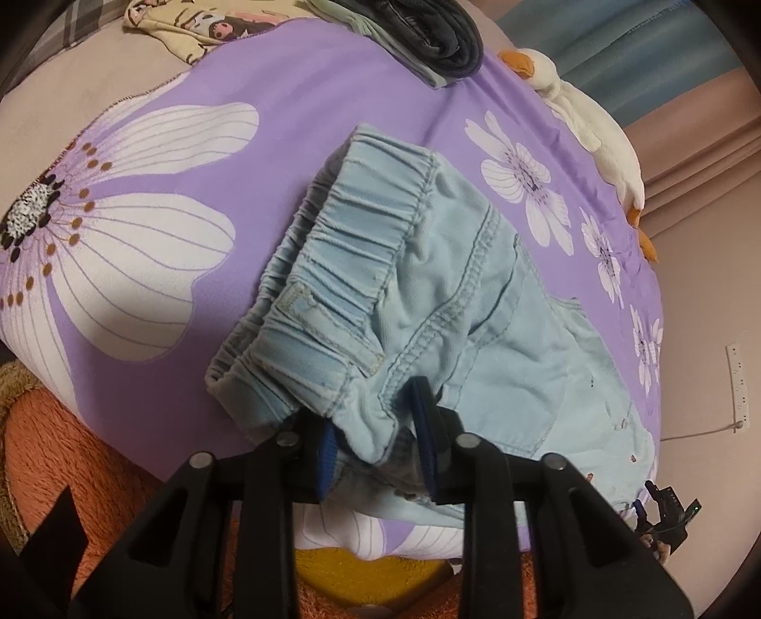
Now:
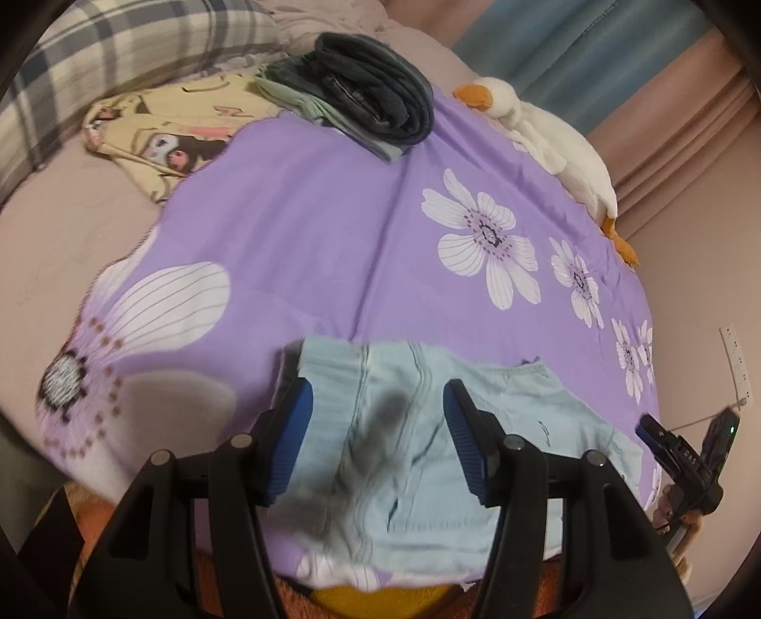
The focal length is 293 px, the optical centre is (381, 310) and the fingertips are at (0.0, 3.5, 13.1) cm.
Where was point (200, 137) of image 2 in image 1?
[248, 19]
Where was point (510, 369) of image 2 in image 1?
[552, 297]
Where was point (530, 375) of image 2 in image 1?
[568, 310]
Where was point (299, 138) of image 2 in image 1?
[347, 39]
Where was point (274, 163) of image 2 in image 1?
[320, 49]
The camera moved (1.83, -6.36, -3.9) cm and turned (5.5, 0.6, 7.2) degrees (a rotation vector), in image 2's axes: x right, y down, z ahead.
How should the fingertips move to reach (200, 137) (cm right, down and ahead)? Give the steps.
In image 1: (248, 19)
Lens distortion: too large to triangulate
Depth ≈ 19.4 cm
Right of the camera ≈ -16.5 cm
Down from the camera ≈ -15.8 cm
Offset = (right, down, depth) - fingertips = (-16.5, -15.8, 19.4) - (0.0, 3.5, 13.1) = (-16.5, -19.3, 6.3) cm
Between the fingers? no
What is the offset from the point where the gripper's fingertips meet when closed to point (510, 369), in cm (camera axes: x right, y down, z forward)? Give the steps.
In image 1: (552, 297)
Lens distortion: too large to triangulate
Depth ≈ 25.2 cm
Right of the camera ≈ 12.2 cm
Down from the camera ≈ 5.5 cm
Offset = (right, down, depth) - fingertips = (12.2, 5.5, 25.2) - (0.0, 3.5, 13.1) = (12.2, 2.0, 12.1) cm
Between the fingers? no
